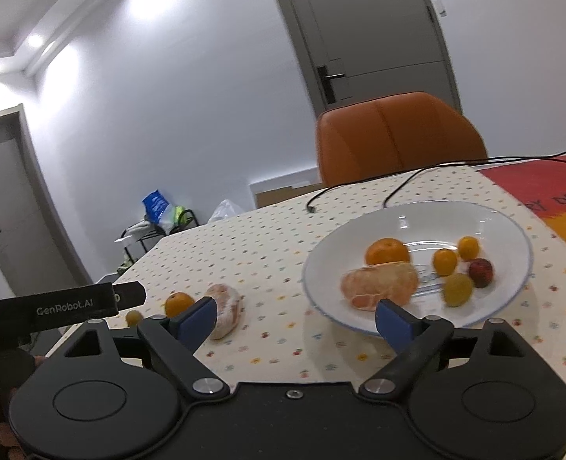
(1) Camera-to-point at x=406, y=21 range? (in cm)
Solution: roughly 127 cm
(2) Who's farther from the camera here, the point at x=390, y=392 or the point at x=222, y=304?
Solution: the point at x=222, y=304
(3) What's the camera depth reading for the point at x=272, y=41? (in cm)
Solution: roughly 147 cm
